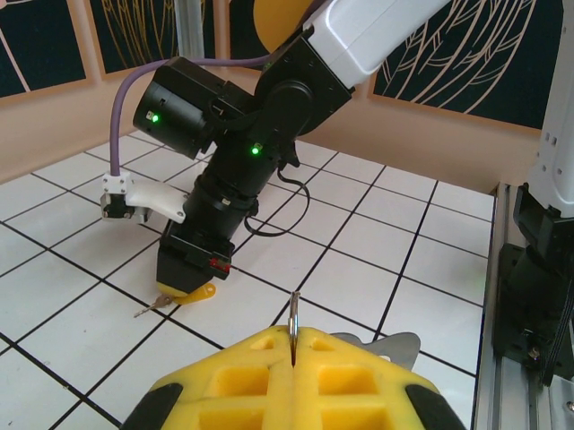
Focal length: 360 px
[request] Estimate how far point (x=449, y=126) lies from point (x=87, y=115) in the physical scene.
[reply] Roughly 699 mm.
[request] Which is farther from the spot the photo was taken from, point (x=386, y=200) or point (x=243, y=101)?
[reply] Point (x=386, y=200).
[request] Distance of point (x=17, y=262) relative to point (x=332, y=366)?
[reply] Roughly 484 mm.
[request] Along the optical axis, what's the offset from point (x=332, y=366) to point (x=228, y=221)?
[reply] Roughly 256 mm.
